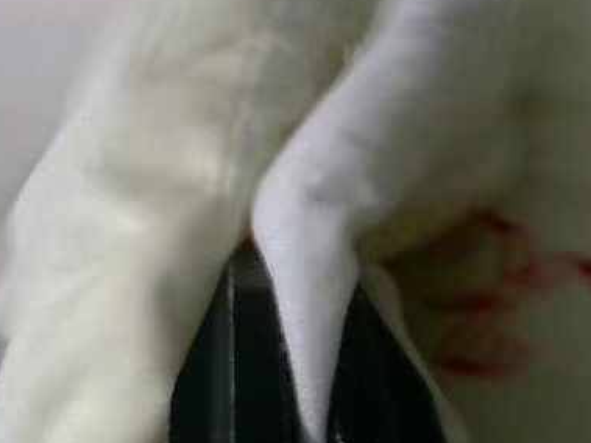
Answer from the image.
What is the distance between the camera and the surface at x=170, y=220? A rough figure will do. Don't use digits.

ten centimetres

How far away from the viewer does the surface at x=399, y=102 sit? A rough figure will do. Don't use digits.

ten centimetres

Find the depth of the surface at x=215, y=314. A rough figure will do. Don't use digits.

eight centimetres

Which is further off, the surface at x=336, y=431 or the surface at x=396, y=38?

the surface at x=396, y=38

